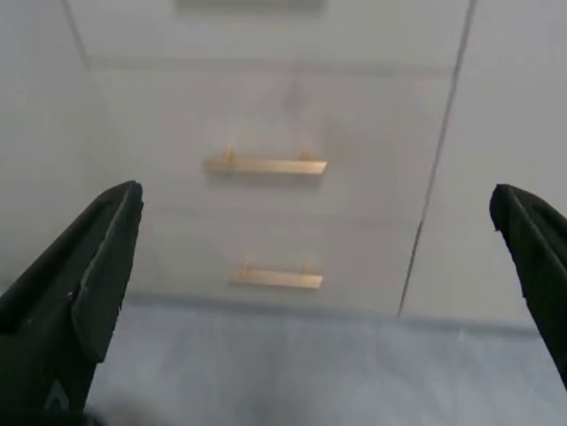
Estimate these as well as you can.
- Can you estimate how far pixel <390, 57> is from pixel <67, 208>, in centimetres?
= 53.2
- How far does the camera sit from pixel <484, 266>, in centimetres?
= 68.4
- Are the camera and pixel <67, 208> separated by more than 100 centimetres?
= no
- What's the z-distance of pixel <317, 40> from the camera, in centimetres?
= 45.9
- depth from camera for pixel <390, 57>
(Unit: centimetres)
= 46.1
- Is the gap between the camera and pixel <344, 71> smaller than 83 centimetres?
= yes
